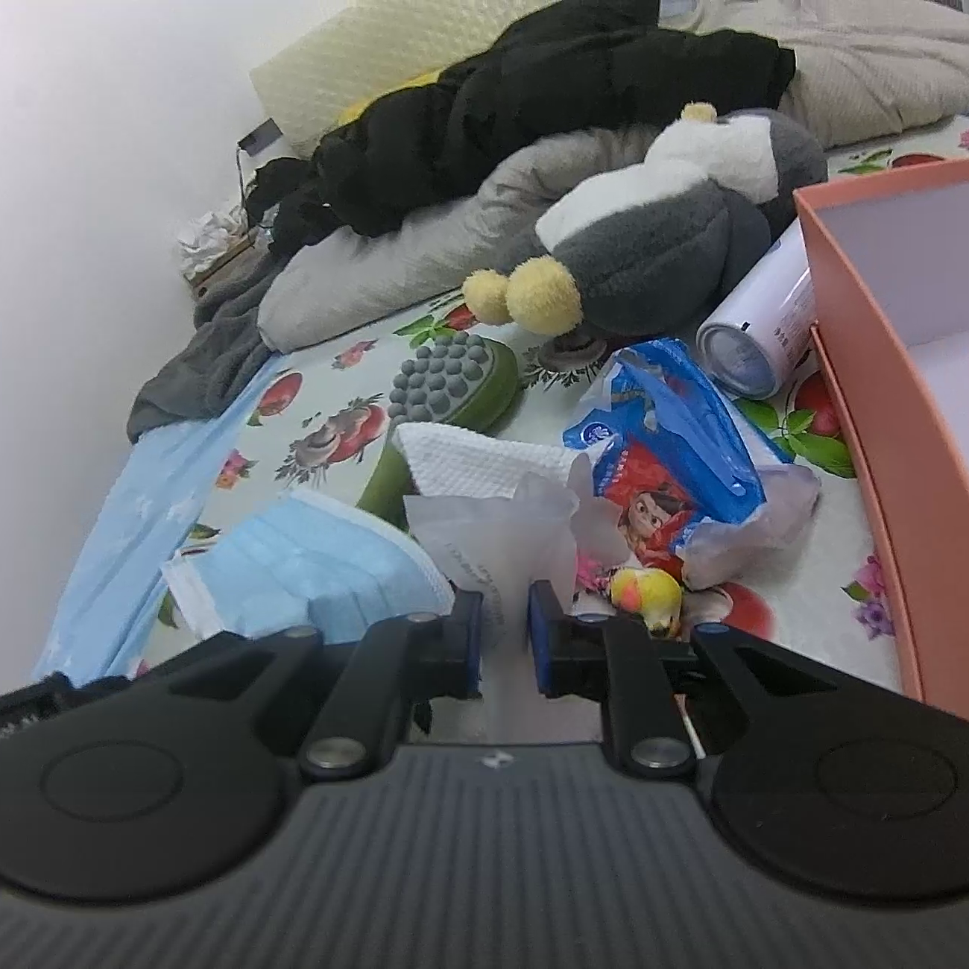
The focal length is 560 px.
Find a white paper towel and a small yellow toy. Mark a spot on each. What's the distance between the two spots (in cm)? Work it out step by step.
White paper towel: pixel (484, 463), depth ≈ 28.2 cm
Small yellow toy: pixel (645, 593), depth ≈ 23.6 cm
Difference in the image plane ≈ 9.2 cm
Depth difference = 28.2 - 23.6 = 4.6 cm
Distance = √(difference in the image plane² + depth difference²) = √(9.2² + 4.6²) = 10.3 cm
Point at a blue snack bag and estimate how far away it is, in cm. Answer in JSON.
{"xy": [671, 455], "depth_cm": 27.3}
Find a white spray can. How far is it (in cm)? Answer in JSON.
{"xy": [760, 336], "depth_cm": 27.3}
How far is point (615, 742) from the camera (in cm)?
6.4
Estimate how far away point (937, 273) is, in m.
0.228
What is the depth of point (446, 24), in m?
1.346
